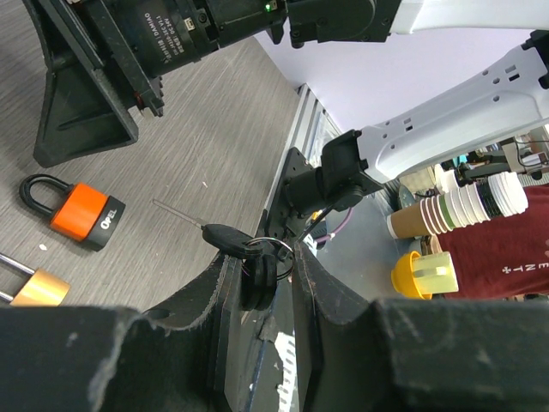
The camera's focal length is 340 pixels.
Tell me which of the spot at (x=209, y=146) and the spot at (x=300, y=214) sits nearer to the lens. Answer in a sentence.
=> That would be the spot at (x=209, y=146).
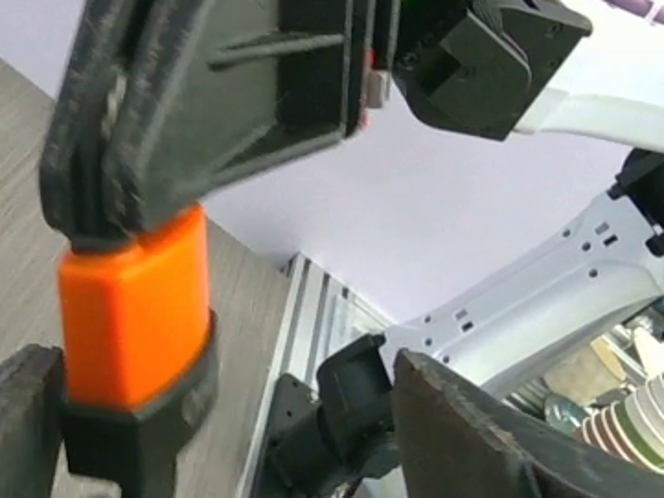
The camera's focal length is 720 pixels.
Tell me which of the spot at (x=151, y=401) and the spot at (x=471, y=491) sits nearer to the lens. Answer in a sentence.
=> That would be the spot at (x=471, y=491).
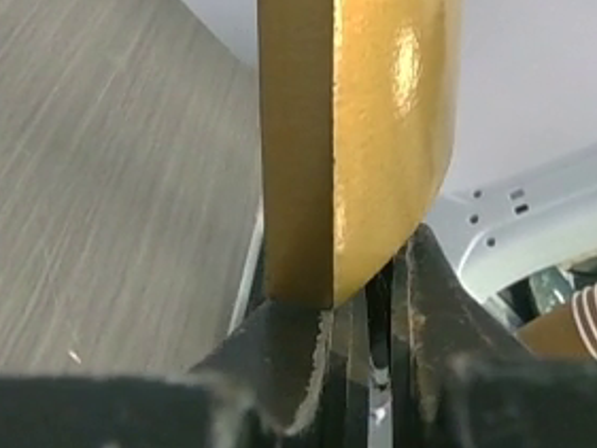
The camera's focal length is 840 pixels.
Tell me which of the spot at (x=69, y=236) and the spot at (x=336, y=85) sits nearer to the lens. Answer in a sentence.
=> That would be the spot at (x=336, y=85).
